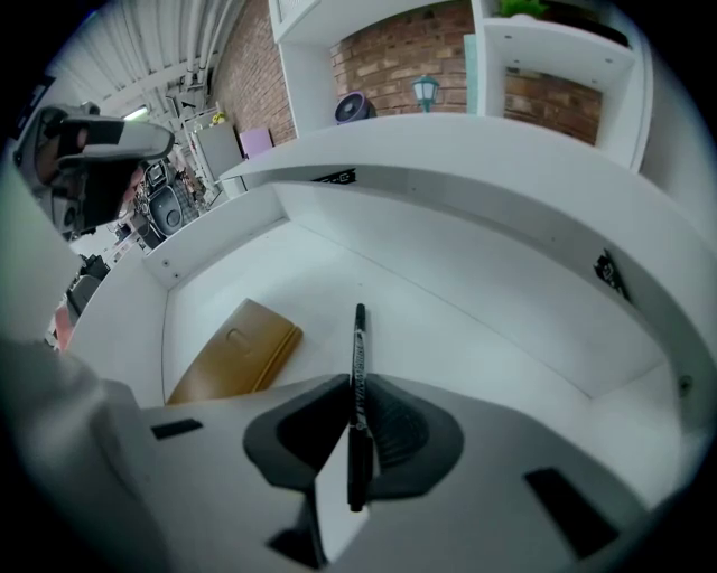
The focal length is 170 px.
Where in the image can you see the tan case? -> column 238, row 350
Estimate the distance between the camera and the drawer floor at column 471, row 326. Answer in centimeters. Roughly is fine. Write numbers in words. -> Twelve centimetres
Checking: how far is the spot at pixel column 441, row 257 from my camera right now (centimeters)? Roughly is fine. Write numbers in words. -> Twelve centimetres
